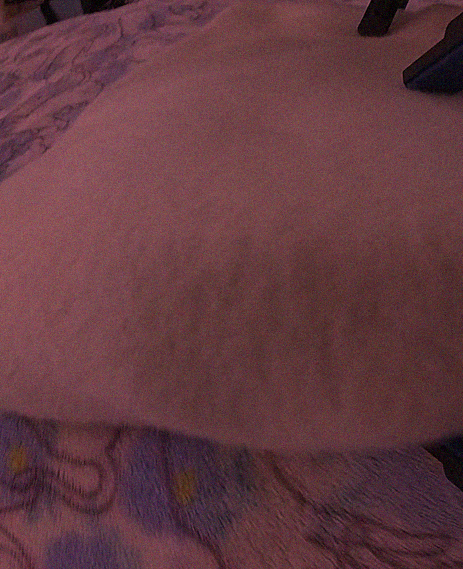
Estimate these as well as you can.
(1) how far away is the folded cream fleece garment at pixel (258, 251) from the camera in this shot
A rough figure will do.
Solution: The folded cream fleece garment at pixel (258, 251) sits about 0.07 metres away.
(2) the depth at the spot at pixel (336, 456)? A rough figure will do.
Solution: Its depth is about 0.11 metres.
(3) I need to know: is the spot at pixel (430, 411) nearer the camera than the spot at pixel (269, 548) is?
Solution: yep
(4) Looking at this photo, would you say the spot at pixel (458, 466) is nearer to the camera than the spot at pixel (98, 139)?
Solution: yep
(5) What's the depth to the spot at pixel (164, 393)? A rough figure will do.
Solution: It's about 0.07 metres away.
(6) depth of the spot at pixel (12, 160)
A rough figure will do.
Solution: About 0.25 metres from the camera.
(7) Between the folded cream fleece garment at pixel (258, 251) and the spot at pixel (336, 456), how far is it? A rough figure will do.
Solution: Around 0.08 metres.
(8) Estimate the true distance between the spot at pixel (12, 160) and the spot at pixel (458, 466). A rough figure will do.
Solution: roughly 0.33 metres
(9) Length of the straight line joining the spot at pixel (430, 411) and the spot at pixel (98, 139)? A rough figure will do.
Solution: About 0.12 metres, straight-line.
